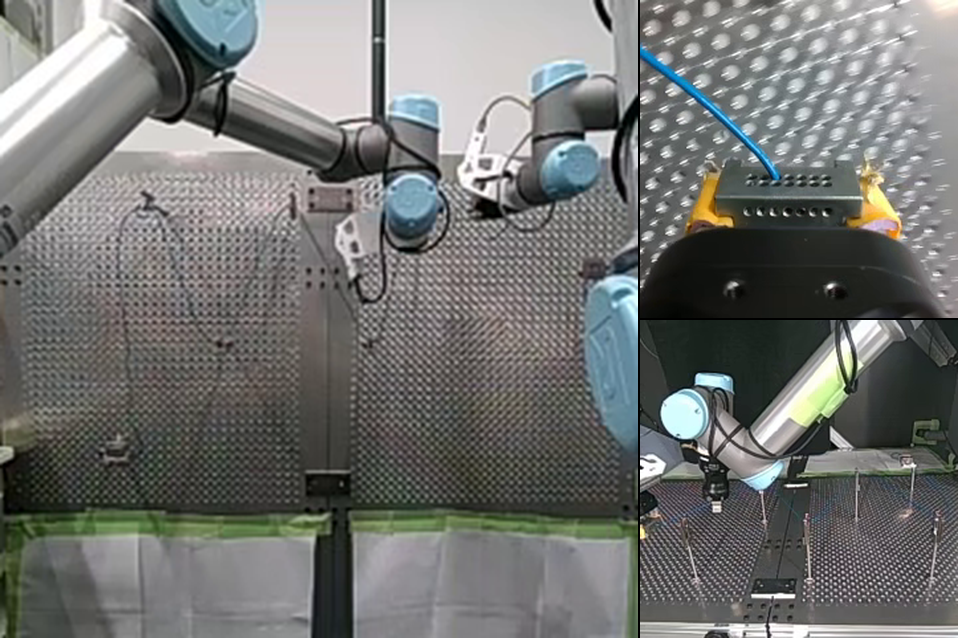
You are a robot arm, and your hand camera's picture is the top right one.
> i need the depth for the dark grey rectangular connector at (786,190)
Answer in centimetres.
12.0 centimetres
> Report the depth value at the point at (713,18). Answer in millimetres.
256 millimetres
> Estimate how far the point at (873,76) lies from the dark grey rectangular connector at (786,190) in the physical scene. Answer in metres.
0.172 metres
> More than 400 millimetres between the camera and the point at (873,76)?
nope
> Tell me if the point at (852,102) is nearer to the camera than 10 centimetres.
nope
